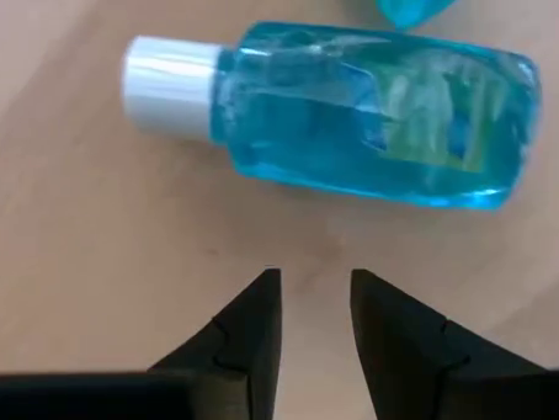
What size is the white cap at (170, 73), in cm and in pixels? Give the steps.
Actual size: about 2.1 cm
Edge pixels: (162, 129), (175, 41)
Size in the image = sqrt((175 - 162)^2 + (129 - 41)^2) = 89 px
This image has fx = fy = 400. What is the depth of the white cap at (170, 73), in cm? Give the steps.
Depth = focal length * actual size / size in the image = 400 * 2.1 / 89 = 9.4 cm
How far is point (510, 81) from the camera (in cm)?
8.2
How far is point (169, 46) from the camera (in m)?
0.095
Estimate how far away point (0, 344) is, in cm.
12.7
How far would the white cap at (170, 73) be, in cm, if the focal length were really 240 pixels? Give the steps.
Depth = focal length * actual size / size in the image = 240 * 2.1 / 89 = 5.7 cm
